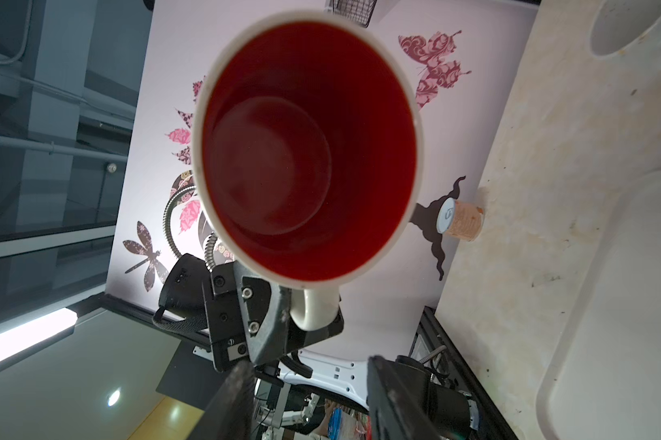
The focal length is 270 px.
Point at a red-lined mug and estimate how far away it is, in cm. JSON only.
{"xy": [308, 134], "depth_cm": 16.2}
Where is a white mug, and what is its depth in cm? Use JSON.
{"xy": [626, 32], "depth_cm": 25.0}
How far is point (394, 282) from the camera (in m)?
0.735
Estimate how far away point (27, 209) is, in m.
1.839
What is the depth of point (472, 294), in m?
0.511
